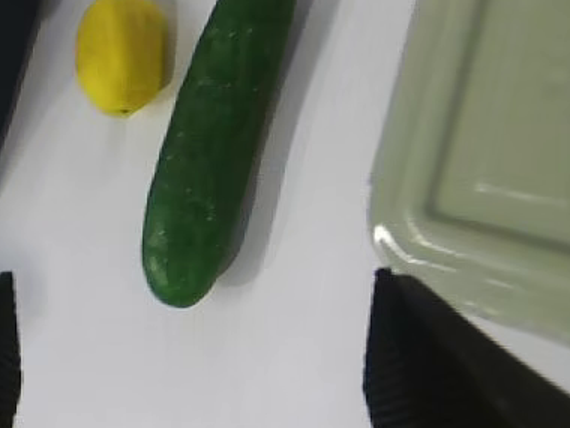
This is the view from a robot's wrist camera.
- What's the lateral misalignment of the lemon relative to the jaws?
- 3.0 cm to the left
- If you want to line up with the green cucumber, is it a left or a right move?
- Right
